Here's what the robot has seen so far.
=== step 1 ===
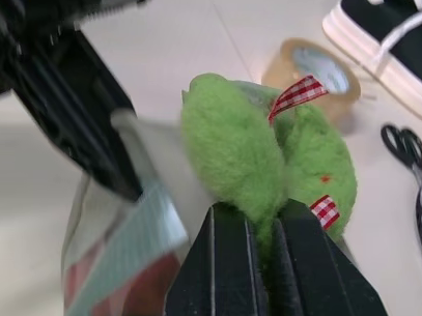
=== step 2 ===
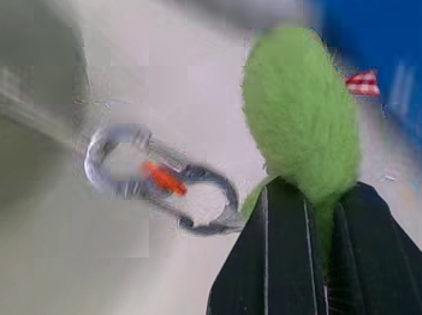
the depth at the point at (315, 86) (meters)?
0.083 m
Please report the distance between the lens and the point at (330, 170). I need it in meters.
0.080 m
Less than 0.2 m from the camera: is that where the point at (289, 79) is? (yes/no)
Yes
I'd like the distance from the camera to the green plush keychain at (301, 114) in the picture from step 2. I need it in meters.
0.082 m
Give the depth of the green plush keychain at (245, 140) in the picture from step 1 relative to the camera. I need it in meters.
0.090 m
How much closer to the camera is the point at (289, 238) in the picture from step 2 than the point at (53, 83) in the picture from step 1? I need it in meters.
0.073 m
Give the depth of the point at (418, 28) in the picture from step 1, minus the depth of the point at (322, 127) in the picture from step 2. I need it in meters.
0.448 m
